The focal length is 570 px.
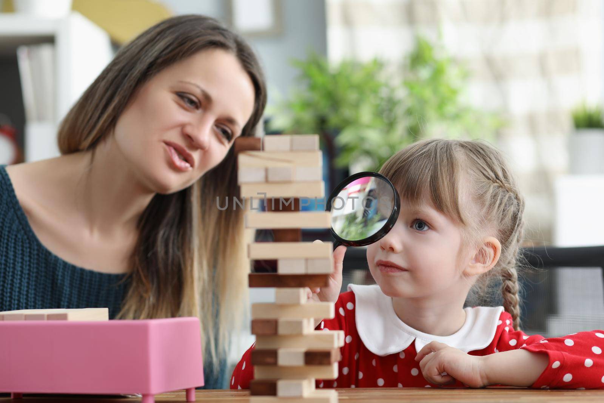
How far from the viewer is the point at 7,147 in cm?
223

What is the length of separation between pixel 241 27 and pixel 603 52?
1.99 meters

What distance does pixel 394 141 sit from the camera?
2676 mm

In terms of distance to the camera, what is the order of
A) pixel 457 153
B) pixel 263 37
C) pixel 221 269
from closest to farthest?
pixel 457 153 → pixel 221 269 → pixel 263 37

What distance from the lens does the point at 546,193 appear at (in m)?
3.05

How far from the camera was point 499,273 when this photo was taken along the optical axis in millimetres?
1091

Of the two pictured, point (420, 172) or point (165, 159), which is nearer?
point (420, 172)

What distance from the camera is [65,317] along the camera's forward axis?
66 centimetres

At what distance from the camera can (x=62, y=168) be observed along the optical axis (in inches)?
56.5

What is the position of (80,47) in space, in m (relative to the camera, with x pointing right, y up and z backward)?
(-0.79, 0.55, -2.03)

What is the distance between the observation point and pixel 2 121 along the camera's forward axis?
2404mm

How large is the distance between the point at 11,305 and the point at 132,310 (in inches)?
11.0

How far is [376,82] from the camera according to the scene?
275cm

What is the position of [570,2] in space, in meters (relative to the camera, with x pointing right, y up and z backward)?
(1.41, 1.04, -2.98)

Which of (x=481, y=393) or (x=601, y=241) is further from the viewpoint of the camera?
(x=601, y=241)

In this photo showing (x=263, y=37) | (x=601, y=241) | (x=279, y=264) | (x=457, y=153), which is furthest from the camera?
(x=263, y=37)

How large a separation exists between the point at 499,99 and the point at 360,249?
2.08 meters

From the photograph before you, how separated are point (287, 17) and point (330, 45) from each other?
0.31 meters

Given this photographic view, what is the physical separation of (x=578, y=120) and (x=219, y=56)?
2.20 m

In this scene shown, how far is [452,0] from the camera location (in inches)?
121

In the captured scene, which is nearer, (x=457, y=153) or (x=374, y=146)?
(x=457, y=153)

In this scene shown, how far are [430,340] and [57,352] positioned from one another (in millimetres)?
618

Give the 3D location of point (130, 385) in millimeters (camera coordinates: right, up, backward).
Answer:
(-190, -204, -629)
